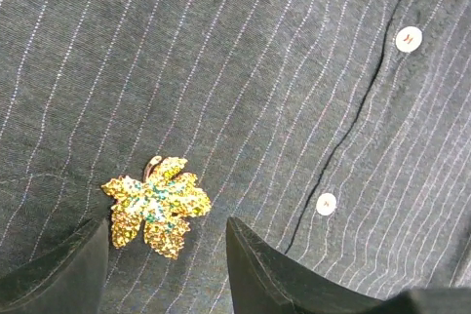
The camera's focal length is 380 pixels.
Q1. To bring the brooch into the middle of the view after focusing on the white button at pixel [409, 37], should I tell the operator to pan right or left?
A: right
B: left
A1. B: left

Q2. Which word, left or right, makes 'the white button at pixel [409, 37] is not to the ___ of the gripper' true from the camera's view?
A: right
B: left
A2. B: left

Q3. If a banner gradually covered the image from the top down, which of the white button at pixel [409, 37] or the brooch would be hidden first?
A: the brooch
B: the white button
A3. B: the white button

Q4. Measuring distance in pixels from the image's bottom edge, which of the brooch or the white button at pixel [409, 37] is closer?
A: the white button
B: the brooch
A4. B: the brooch

